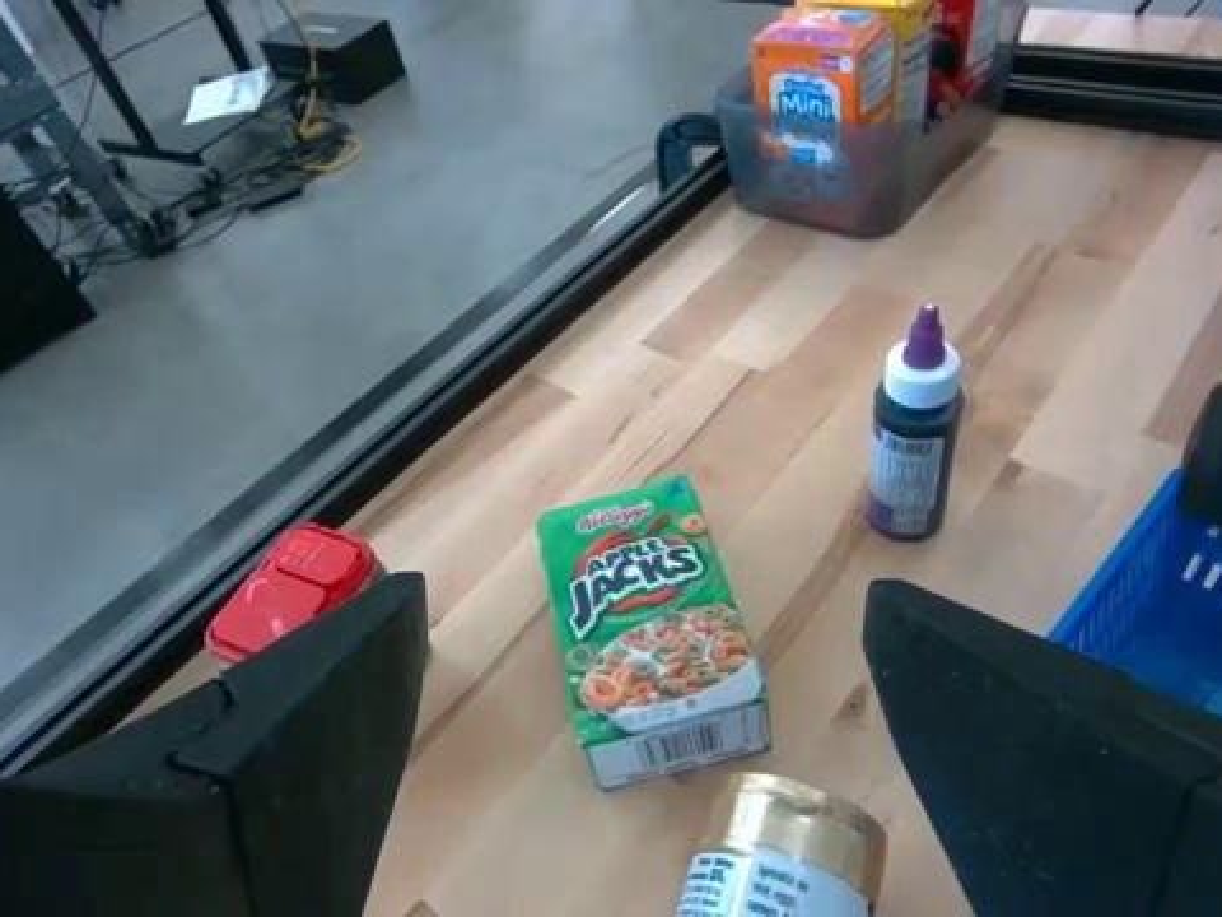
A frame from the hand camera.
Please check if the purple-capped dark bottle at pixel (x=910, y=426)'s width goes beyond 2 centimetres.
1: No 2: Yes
2
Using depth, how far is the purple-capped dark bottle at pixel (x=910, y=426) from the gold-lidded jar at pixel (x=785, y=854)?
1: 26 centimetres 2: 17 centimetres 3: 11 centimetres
2
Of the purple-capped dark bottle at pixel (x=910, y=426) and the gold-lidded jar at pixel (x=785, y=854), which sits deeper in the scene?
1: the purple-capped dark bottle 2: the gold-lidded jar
1
